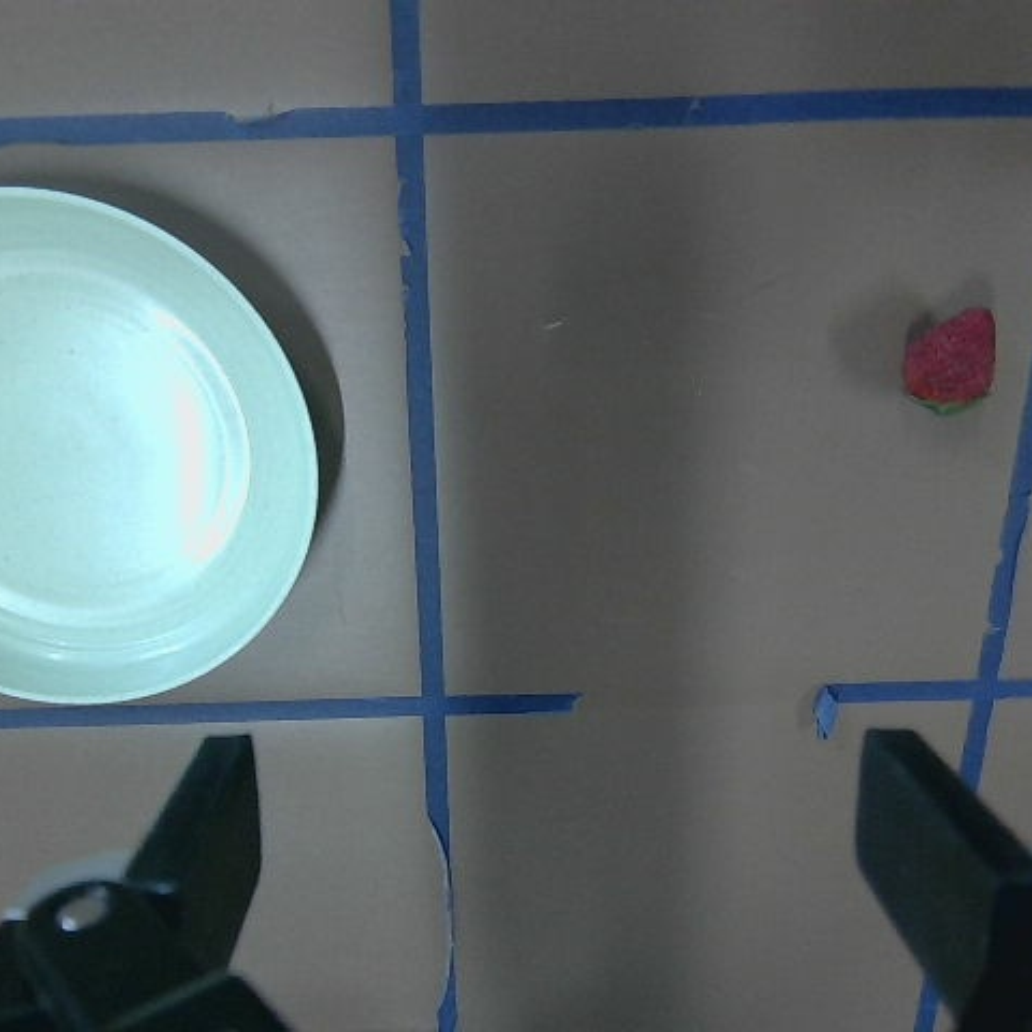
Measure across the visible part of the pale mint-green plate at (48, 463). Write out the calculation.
Physical size ≈ 19.8 cm
Opposite edges: (47, 192), (47, 699)
Size in pixels = 699 - 192 = 507 px
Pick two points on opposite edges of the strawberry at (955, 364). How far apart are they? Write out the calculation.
Physical size ≈ 3.0 cm
Opposite edges: (936, 325), (973, 400)
Size in pixels = √((973 - 936)² + (400 - 325)²) = 84 px
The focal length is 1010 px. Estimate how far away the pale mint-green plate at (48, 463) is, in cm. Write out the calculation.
Depth = focal length · physical size / size in pixels = 1010 · 19.8 / 507 = 39.4 cm
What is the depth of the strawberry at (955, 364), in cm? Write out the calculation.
Depth = focal length · physical size / size in pixels = 1010 · 3.0 / 84 = 36.1 cm
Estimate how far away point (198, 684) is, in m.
0.431
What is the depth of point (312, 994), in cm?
49.4
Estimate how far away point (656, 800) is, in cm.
45.5
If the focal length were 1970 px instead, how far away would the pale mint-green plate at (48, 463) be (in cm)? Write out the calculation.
Depth = focal length · physical size / size in pixels = 1970 · 19.8 / 507 = 76.9 cm
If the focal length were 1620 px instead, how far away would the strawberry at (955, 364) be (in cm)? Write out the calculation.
Depth = focal length · physical size / size in pixels = 1620 · 3.0 / 84 = 57.9 cm
